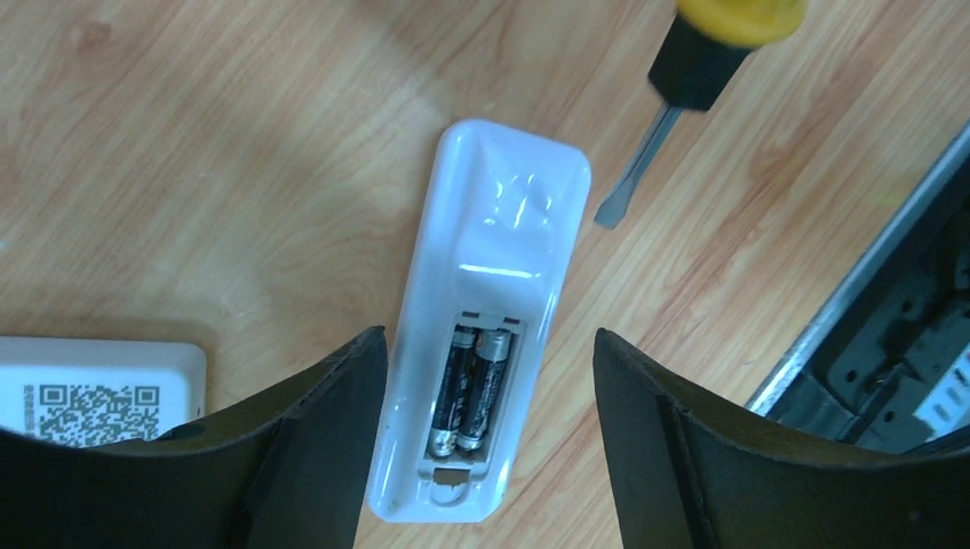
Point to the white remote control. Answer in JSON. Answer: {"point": [508, 217]}
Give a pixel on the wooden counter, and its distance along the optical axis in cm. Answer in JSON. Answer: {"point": [172, 172], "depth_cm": 13.4}
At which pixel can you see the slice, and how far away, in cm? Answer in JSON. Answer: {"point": null, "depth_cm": null}
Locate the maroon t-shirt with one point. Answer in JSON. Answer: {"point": null}
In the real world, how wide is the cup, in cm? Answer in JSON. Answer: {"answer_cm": null}
